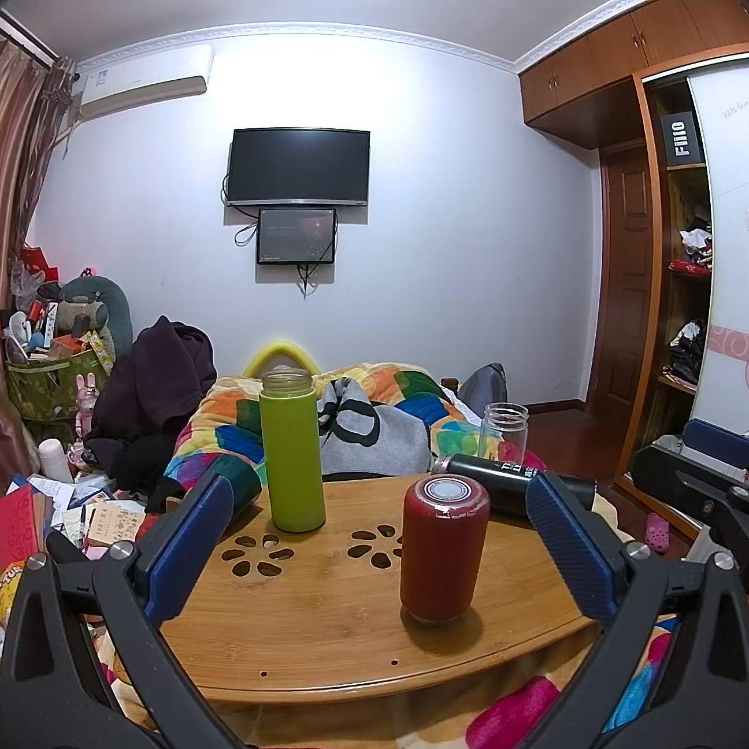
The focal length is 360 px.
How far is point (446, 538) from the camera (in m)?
0.209
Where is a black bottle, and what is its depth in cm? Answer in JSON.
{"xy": [508, 483], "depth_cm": 38.8}
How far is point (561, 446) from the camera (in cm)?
194.4
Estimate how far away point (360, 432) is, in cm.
71.0
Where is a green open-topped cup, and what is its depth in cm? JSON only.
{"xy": [291, 452], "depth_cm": 35.3}
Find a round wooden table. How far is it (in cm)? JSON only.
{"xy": [323, 636], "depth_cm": 22.7}
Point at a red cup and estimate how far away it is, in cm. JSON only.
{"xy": [444, 548], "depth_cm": 21.0}
